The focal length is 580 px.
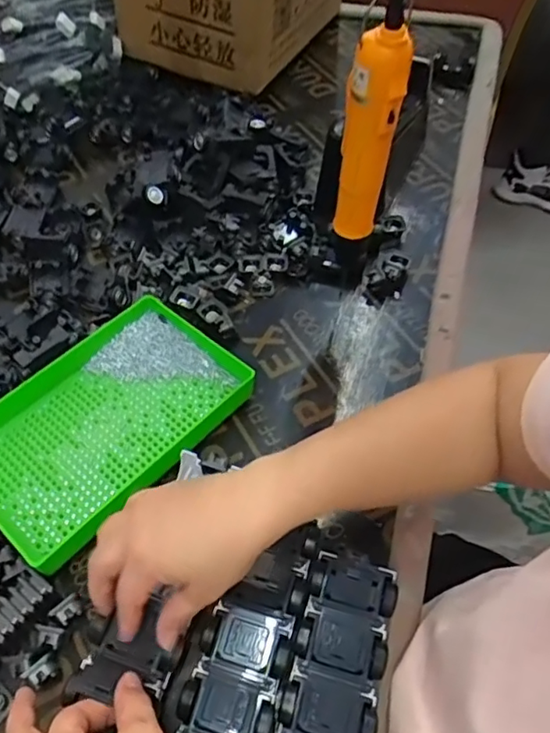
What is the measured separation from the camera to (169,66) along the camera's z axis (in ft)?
2.788

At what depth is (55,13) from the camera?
0.781 meters

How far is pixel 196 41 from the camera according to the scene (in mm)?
799

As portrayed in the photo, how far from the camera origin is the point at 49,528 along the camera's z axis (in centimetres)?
45.0

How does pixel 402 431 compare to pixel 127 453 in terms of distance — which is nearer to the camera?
pixel 402 431

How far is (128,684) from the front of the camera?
0.332m

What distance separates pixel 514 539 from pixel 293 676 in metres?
0.394

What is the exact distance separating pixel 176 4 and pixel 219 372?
1.731 feet

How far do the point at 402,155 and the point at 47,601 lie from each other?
66.7 centimetres

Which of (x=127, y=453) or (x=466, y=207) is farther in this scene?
(x=466, y=207)

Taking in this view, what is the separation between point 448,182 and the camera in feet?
2.375

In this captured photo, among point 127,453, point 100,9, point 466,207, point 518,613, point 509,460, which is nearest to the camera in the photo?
point 518,613

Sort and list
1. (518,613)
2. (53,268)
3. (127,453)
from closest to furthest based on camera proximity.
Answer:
(518,613) → (127,453) → (53,268)

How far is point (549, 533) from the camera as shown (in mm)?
629

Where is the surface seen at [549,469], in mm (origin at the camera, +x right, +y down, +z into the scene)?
(164, 63, 351)

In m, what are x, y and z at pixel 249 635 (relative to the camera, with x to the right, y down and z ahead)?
(-0.018, 0.184, 0.381)

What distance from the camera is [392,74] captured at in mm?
379

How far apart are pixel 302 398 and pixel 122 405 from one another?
16.9 cm

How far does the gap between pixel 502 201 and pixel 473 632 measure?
1701 mm

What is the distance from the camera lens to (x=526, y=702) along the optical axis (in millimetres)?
255

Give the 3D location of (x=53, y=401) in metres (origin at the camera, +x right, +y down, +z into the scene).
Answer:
(-0.207, 0.034, 0.525)

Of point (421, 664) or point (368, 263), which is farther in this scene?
point (368, 263)

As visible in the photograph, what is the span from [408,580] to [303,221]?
0.398m
